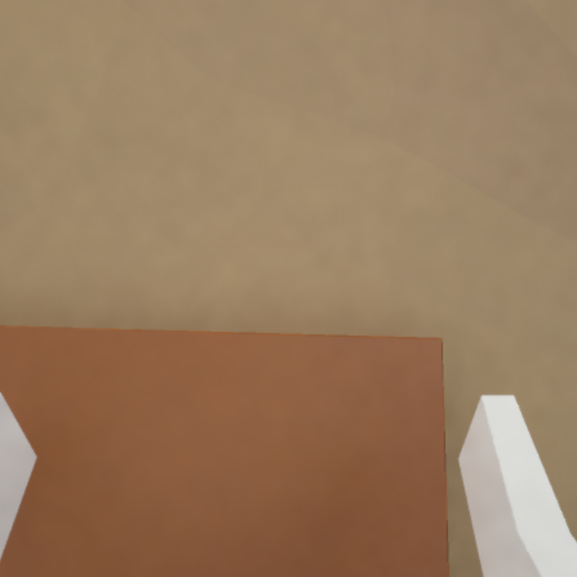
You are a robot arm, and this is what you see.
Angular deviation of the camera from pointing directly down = 13°
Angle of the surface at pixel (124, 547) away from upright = 90°
